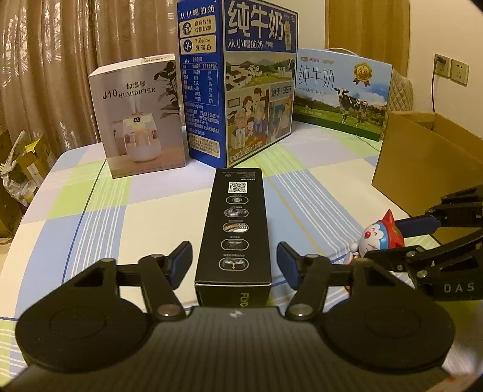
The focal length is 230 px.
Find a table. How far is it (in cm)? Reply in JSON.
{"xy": [126, 211], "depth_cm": 28.2}
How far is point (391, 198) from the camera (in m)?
0.29
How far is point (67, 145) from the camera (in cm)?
114.0
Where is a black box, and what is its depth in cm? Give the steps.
Pixel: (232, 229)
Opposite edges: (202, 237), (268, 237)
Size in pixels = 268 − 202 = 66 px
Physical size ≈ 4.1 cm
Distance from the camera = focal length × physical size ÷ size in pixels = 230 × 4.1 ÷ 66 = 14.3 cm
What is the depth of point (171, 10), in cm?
94.0
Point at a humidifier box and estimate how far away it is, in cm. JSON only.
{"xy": [142, 115], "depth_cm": 30.4}
